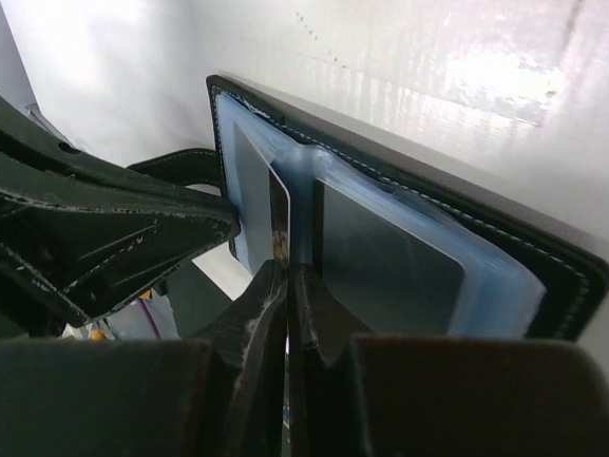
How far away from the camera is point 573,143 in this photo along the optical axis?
0.09 m

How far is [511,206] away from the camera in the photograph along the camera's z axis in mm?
102

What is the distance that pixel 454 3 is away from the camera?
9.2cm

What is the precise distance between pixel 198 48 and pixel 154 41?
0.148 feet

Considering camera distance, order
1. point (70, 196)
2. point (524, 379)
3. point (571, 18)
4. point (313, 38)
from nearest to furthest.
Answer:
point (524, 379) < point (571, 18) < point (313, 38) < point (70, 196)

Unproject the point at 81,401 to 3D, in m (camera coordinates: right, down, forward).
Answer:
(-0.016, 0.013, 0.030)

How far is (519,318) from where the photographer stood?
9.7cm

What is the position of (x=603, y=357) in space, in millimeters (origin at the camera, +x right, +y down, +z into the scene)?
(71, 31, 100)

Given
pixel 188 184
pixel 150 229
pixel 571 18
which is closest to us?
pixel 571 18

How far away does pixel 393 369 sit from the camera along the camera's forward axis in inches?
1.25

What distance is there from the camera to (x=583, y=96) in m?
0.08

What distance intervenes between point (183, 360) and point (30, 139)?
0.569 ft

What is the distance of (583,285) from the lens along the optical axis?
89 millimetres

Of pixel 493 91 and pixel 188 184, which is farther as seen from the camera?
pixel 188 184

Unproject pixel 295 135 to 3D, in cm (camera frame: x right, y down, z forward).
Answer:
(-0.3, -3.2, 14.1)

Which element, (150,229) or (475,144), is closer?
(475,144)

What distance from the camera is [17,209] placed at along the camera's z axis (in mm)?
154

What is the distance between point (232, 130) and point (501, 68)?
0.11 m

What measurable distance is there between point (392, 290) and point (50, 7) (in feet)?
1.17

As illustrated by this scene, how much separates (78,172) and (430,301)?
14.6 centimetres

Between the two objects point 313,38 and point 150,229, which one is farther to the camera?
point 150,229

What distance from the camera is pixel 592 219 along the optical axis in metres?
0.09

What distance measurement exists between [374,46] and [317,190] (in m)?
0.05
